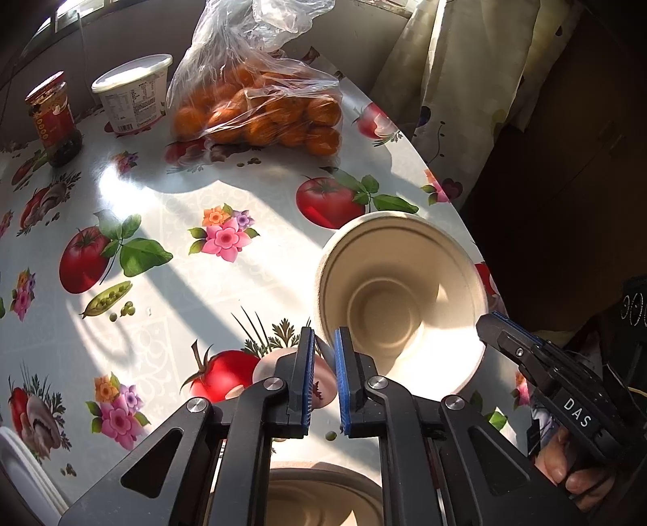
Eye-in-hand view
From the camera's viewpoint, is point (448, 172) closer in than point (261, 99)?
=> nope
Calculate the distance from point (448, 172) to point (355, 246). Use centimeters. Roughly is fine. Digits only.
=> 35
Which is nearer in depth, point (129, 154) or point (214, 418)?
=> point (214, 418)
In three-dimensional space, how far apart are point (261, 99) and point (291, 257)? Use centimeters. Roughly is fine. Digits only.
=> 17
